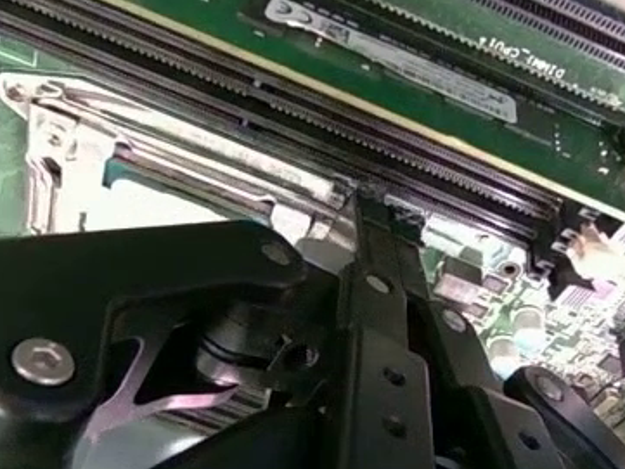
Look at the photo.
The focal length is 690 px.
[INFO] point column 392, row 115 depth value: 11.2 centimetres
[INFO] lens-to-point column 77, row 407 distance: 6.9 centimetres
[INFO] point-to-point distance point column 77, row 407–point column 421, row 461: 3.8 centimetres
